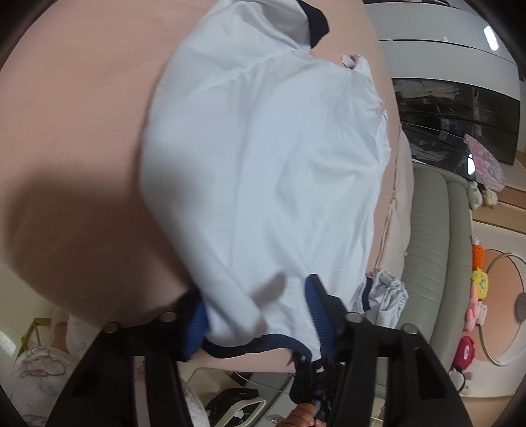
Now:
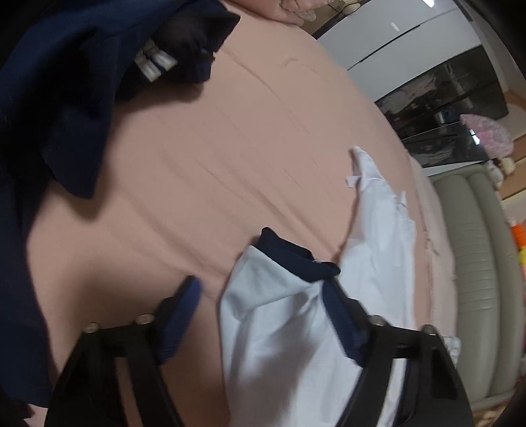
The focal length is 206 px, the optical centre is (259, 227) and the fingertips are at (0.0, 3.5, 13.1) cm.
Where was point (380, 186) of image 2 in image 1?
[370, 84]
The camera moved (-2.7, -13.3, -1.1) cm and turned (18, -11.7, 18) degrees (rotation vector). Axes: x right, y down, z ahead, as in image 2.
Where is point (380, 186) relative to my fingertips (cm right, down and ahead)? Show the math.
Match in image 1: (370, 84)
Lens distortion: too large to triangulate
Depth by eye ≈ 27.0 cm
Right of the camera ≈ 18.4 cm
Down from the camera ≈ -6.2 cm
From the fingertips = (right, down, depth) - fingertips = (18.4, -6.2, 27.0) - (0.0, 3.5, 13.1) = (18.4, -9.7, 13.9) cm
Would the fingertips close on that exact spot? no
